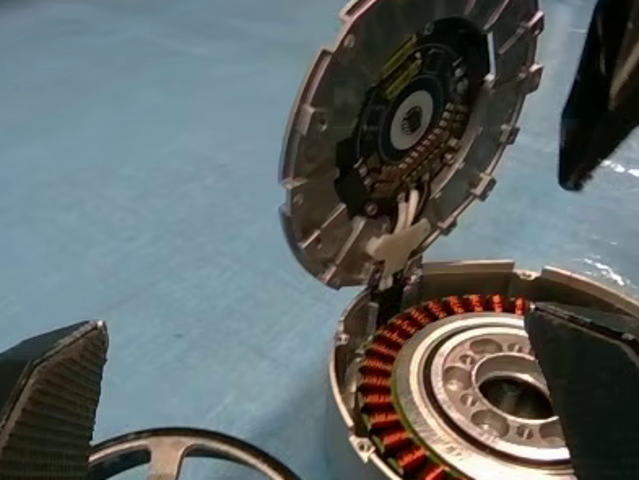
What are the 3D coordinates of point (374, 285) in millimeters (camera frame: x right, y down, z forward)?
(15, 12, 175)

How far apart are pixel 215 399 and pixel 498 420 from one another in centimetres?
8.1

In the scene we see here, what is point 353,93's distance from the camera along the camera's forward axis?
13.2 centimetres

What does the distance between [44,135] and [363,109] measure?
213mm

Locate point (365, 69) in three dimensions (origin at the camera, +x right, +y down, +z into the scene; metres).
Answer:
(0.009, -0.034, 0.131)

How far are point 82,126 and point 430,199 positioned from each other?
20.2 cm

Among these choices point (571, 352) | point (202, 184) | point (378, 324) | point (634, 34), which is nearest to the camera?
point (571, 352)

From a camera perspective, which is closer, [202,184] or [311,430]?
[311,430]

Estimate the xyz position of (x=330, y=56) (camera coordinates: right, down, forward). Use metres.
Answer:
(0.002, -0.034, 0.121)

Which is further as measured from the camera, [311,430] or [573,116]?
[311,430]

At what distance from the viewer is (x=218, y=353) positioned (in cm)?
20.2

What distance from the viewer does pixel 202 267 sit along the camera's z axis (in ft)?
0.765

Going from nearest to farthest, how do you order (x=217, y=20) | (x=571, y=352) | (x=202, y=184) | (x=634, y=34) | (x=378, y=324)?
1. (x=571, y=352)
2. (x=634, y=34)
3. (x=378, y=324)
4. (x=202, y=184)
5. (x=217, y=20)

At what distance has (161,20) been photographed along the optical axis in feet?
1.415

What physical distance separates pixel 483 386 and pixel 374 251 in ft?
0.145

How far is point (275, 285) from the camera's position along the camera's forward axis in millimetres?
229

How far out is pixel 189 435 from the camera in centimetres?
15.7

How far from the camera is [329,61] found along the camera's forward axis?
12.1 cm

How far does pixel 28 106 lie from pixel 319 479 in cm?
25.2

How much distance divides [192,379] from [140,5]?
0.347 m

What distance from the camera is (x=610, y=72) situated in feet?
0.430

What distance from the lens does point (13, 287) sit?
0.713ft

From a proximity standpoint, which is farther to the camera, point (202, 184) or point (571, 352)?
point (202, 184)
